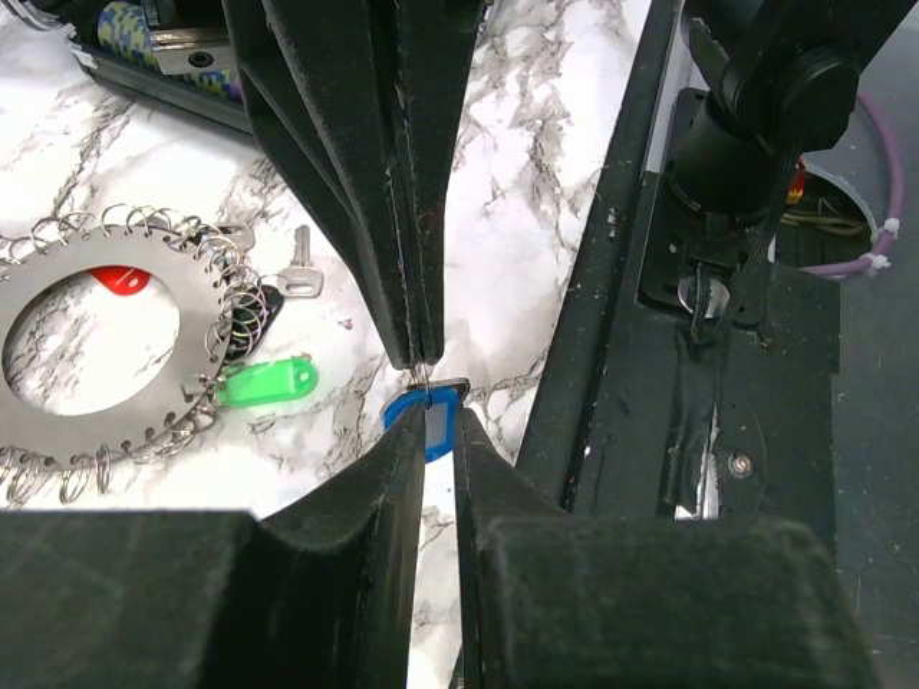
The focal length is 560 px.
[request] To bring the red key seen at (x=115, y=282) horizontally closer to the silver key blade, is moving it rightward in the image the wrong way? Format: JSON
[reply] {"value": "no"}
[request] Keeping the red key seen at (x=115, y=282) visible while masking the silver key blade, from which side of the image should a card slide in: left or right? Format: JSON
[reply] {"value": "right"}
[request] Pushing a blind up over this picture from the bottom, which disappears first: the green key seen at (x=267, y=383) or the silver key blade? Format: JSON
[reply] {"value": "the green key"}
